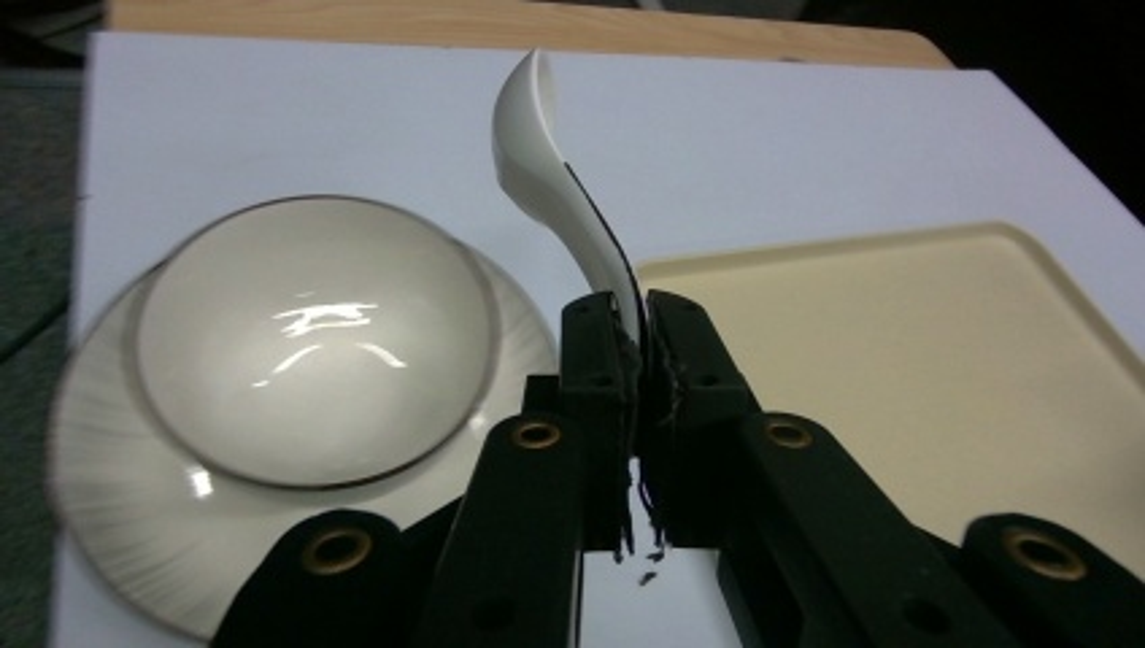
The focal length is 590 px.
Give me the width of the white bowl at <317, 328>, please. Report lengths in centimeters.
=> 11.3 cm
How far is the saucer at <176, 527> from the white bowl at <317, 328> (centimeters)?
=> 8.3 cm
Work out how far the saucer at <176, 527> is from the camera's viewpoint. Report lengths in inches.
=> 7.8 in
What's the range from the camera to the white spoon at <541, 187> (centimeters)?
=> 12.0 cm
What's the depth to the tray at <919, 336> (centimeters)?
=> 37.3 cm
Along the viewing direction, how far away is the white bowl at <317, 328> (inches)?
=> 9.2 in
